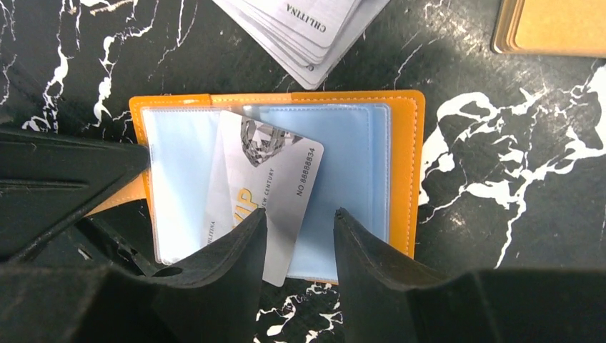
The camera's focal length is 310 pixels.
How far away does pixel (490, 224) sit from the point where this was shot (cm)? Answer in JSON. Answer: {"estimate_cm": 13.9}
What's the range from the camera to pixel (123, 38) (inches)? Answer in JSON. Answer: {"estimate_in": 6.6}
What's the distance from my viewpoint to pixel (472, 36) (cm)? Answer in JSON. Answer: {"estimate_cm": 11.9}
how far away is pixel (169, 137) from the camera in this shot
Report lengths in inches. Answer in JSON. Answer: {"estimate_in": 6.7}
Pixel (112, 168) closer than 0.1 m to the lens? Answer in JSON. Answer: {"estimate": false}
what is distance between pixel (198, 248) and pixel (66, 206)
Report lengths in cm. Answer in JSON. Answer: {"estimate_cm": 6.9}
